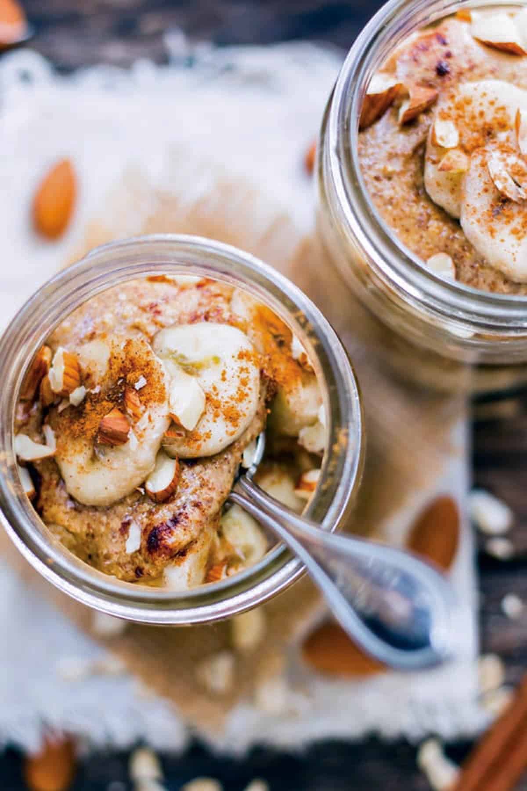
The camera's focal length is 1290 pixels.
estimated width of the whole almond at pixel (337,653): 13 millimeters
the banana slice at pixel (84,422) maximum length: 37 millimeters
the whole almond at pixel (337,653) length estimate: 24 millimeters
